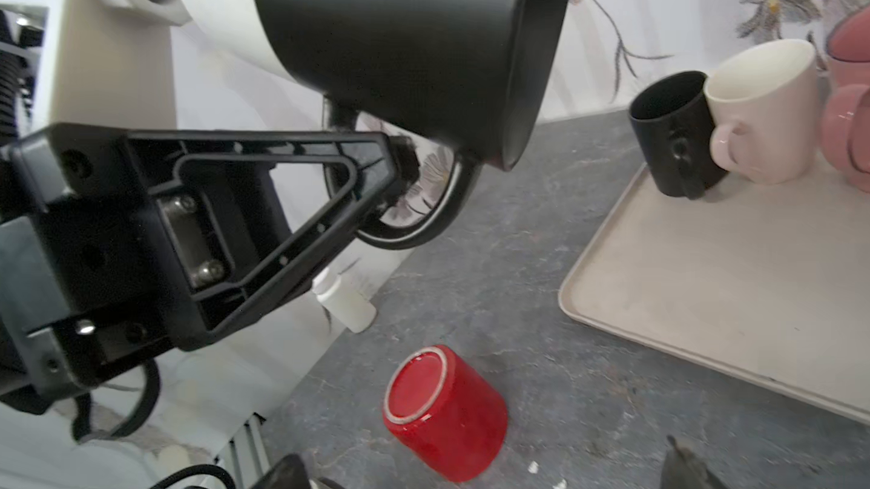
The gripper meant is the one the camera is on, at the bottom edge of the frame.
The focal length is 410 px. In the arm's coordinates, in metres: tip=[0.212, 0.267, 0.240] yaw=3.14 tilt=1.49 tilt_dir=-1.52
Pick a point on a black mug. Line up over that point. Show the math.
Black mug: pixel (671, 117)
Spot straight below the gripper: below the picture
Error right in the picture ≈ 0.143 m
Error up in the picture ≈ 0.338 m
Picture right, in the arm's axes = (cos(yaw), sin(yaw)) = (cos(3.14), sin(3.14)) = (-1.000, 0.002)
Picture up, in the arm's axes = (-sin(yaw), cos(yaw)) = (-0.002, -1.000)
Move = error right × picture right + error up × picture up = 0.143 × (-1.000, 0.002) + 0.338 × (-0.002, -1.000) = (-0.144, -0.338) m
New position = tip + move = (0.212, 0.267) + (-0.144, -0.338) = (0.068, -0.071) m
Distance to move = √((-0.144)² + (-0.338)²) = 0.367 m
Lined up already (within 0.02 m)? 0.367 ≥ 0.02, so no
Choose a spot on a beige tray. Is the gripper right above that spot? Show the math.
Beige tray: pixel (812, 286)
Spot straight below the gripper: below the picture
Error right in the picture ≈ 0.157 m
Error up in the picture ≈ 0.189 m
Picture right, in the arm's axes = (cos(yaw), sin(yaw)) = (cos(3.14), sin(3.14)) = (-1.000, 0.002)
Picture up, in the arm's axes = (-sin(yaw), cos(yaw)) = (-0.002, -1.000)
Move = error right × picture right + error up × picture up = 0.157 × (-1.000, 0.002) + 0.189 × (-0.002, -1.000) = (-0.157, -0.189) m
New position = tip + move = (0.212, 0.267) + (-0.157, -0.189) = (0.055, 0.078) m
Distance to move = √((-0.157)² + (-0.189)²) = 0.246 m
Lined up (within 0.02 m)? 0.246 ≥ 0.02, so no
